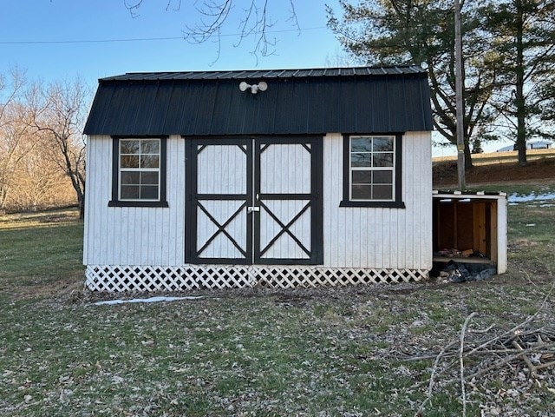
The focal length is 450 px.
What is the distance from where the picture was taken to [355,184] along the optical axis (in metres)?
7.04

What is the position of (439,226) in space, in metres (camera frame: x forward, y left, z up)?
(9.00, -3.27, -0.36)

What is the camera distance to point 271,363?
152 inches

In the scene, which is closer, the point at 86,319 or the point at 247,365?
the point at 247,365

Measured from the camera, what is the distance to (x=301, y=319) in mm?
5266

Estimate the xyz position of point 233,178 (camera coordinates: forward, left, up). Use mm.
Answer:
(7238, 712, 486)

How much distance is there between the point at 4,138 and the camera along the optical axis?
25891 millimetres

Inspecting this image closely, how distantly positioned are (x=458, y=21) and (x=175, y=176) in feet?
33.5

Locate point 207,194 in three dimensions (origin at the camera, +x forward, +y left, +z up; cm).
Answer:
(727, 114, 23)

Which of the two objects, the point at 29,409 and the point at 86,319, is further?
the point at 86,319

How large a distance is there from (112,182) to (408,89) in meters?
5.01

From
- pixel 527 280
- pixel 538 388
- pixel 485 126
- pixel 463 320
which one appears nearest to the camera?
pixel 538 388

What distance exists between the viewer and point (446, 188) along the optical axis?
20109mm

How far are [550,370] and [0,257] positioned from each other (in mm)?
12681

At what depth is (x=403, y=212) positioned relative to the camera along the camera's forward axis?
6.95 metres

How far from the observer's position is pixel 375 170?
275 inches

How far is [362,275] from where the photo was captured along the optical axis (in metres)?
7.14

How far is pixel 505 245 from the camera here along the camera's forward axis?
704 centimetres

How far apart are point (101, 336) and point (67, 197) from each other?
2779 cm

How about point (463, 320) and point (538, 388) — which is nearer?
point (538, 388)

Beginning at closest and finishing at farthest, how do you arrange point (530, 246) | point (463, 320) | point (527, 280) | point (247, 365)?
point (247, 365), point (463, 320), point (527, 280), point (530, 246)

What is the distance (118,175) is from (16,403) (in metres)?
4.59

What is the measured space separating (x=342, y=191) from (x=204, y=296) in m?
2.68
